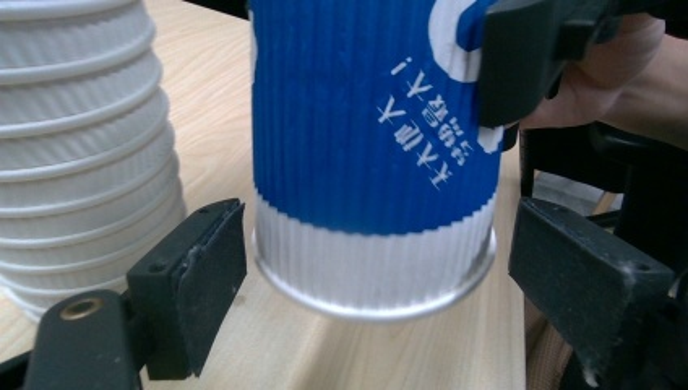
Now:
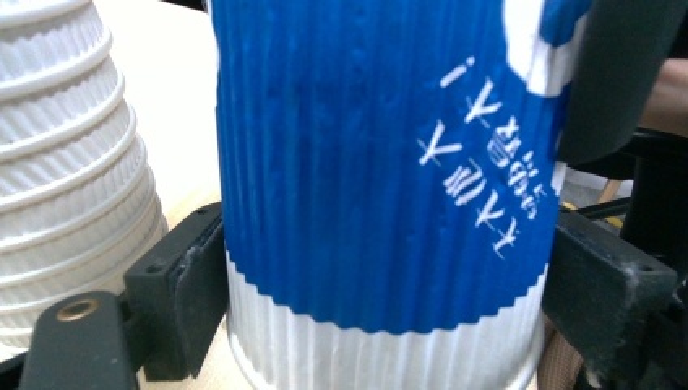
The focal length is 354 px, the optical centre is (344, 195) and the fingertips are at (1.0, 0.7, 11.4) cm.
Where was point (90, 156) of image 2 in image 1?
[123, 137]
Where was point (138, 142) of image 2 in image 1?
[168, 129]
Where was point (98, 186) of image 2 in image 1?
[126, 165]
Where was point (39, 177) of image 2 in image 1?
[76, 152]
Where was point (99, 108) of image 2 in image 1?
[137, 93]
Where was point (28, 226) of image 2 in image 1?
[61, 195]
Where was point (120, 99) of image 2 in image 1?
[155, 88]
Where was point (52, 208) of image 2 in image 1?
[85, 181]
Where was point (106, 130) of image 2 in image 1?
[139, 116]
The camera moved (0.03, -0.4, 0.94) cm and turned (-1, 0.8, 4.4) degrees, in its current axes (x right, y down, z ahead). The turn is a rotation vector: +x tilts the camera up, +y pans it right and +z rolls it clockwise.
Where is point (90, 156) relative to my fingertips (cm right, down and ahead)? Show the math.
Match in image 1: (123, 137)
Lens distortion: small
With the camera's turn undone = (123, 137) rotated by (1, -0.8, -4.4) degrees = (111, 148)
Shift in x = 111 - 90 = 21 px
Pixels from centre = 111 - 344 = -233 px
Depth = (focal length * move right - pixels from centre * move ahead) / shift = (354 * 0.03 - (-233) * 0.94) / 21 = (10.62 - (-219.02)) / 21 = 229.64 / 21 = 10.9 cm
Right of the camera = (x - centre x) * depth / focal length = (90 - 344) * 10.9 / 354 = -7.8 cm
Down from the camera = (y - centre y) * depth / focal length = (156 - 195) * 10.9 / 354 = -1.2 cm
Offset = (right, down, depth) - fingertips = (-7.8, -1.2, 10.9) - (1.0, 0.7, 11.4) = (-8.8, -1.9, -0.5) cm
Between the fingers? no
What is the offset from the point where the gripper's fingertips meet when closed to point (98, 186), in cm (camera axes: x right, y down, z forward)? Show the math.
Match in image 1: (126, 165)
Lens distortion: small
With the camera's turn undone = (126, 165) rotated by (1, -0.8, -4.4) degrees = (117, 176)
Shift in x = 117 - 98 = 19 px
Pixels from centre = 117 - 344 = -227 px
Depth = (focal length * move right - pixels from centre * move ahead) / shift = (354 * 0.03 - (-227) * 0.94) / 19 = (10.62 - (-213.38)) / 19 = 224 / 19 = 11.8 cm
Right of the camera = (x - centre x) * depth / focal length = (98 - 344) * 11.8 / 354 = -8.2 cm
Down from the camera = (y - centre y) * depth / focal length = (186 - 195) * 11.8 / 354 = -0.3 cm
Offset = (right, down, depth) - fingertips = (-8.2, -0.3, 11.8) - (1.0, 0.7, 11.4) = (-9.2, -1.0, 0.4) cm
Between the fingers? no
